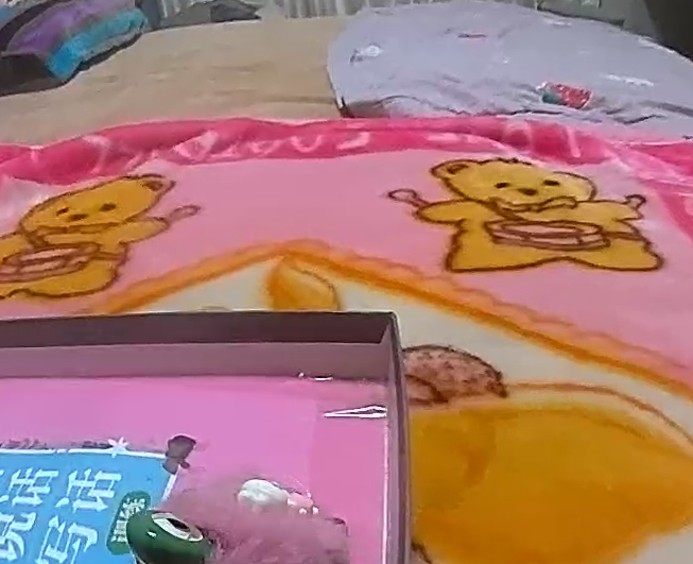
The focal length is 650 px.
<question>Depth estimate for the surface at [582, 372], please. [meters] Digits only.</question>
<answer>0.332</answer>
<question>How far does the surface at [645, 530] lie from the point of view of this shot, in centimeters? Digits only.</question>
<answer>24.0</answer>
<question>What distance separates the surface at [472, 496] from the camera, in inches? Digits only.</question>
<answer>10.3</answer>
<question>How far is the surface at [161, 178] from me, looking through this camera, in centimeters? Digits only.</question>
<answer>59.0</answer>
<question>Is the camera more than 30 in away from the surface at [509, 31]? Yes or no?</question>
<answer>Yes</answer>
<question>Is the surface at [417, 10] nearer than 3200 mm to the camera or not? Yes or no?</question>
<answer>Yes</answer>
